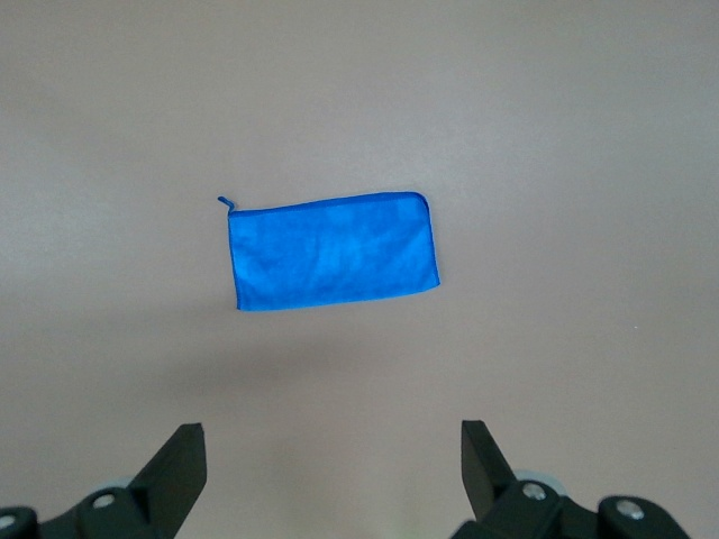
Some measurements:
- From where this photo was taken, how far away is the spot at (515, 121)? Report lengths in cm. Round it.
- The depth is 62 centimetres.
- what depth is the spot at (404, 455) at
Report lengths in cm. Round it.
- Roughly 67 centimetres.
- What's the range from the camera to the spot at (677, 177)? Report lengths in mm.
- 627 millimetres.
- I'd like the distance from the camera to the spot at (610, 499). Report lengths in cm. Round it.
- It's 10 centimetres away.
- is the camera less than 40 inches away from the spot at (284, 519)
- Yes
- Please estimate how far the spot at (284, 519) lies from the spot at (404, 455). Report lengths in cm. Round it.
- Close to 22 centimetres.
